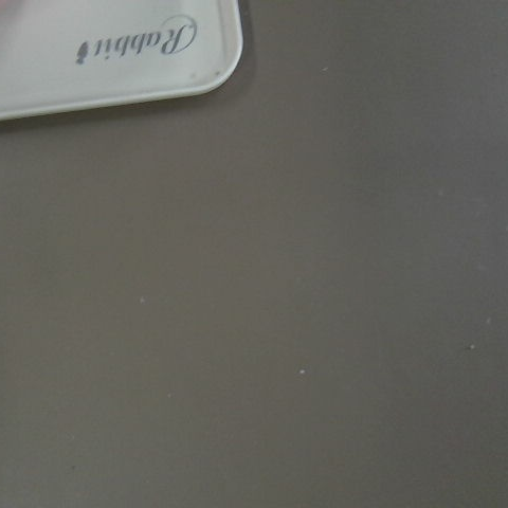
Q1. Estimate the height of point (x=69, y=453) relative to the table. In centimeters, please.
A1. 0.0

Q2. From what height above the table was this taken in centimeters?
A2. 33.4

